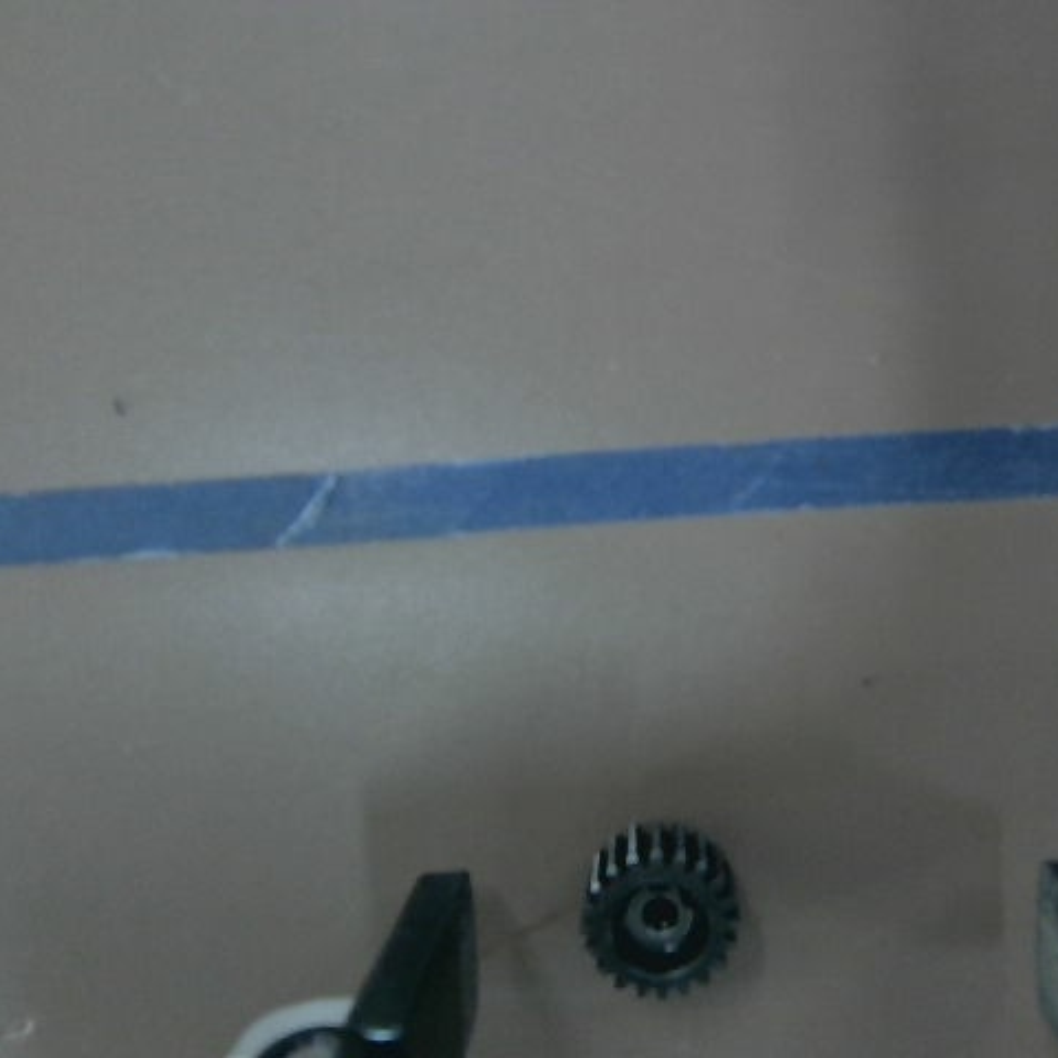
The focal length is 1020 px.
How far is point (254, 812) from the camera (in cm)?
14.7
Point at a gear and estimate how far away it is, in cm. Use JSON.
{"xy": [660, 893], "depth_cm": 14.5}
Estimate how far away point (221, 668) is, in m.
0.144
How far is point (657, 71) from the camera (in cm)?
13.6
